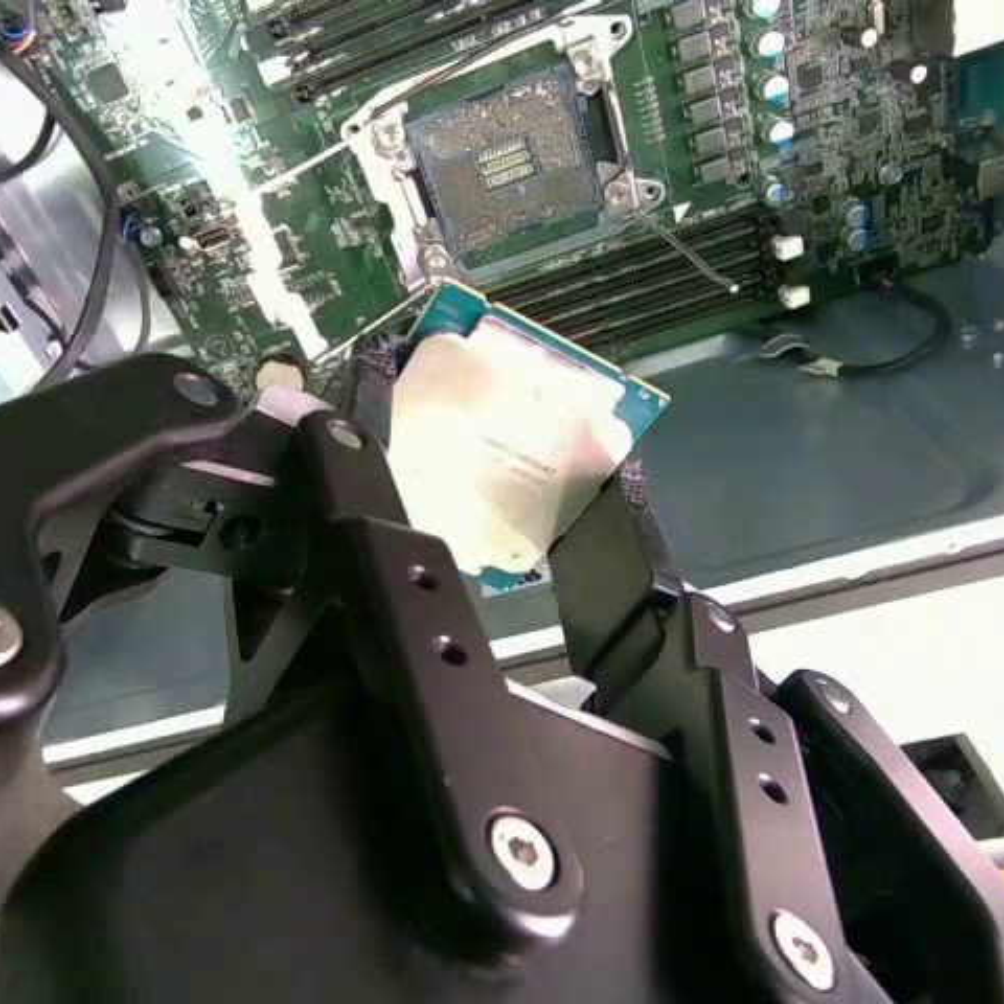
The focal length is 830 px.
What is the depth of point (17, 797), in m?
0.065
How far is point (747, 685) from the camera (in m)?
0.110
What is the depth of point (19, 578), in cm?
7.0
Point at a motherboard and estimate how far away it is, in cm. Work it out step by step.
Pixel: (655, 176)
Opposite edges: (122, 195), (975, 195)
Span in pixels = 975 − 122 = 853 px
Actual span ≈ 30.8 cm
Depth = focal length × actual span / span in pixels = 830 × 30.8 / 853 = 30.0 cm
